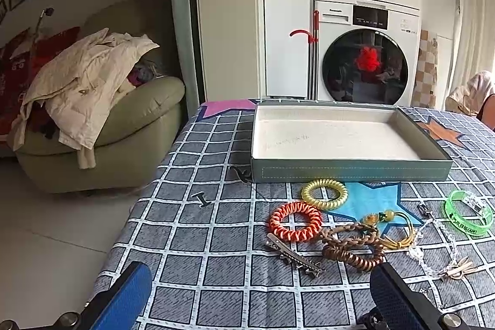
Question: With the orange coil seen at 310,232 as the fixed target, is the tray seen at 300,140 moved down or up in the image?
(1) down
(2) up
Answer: (1)

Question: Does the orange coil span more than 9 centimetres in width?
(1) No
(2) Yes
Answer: (1)

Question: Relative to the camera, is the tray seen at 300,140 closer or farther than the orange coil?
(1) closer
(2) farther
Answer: (2)

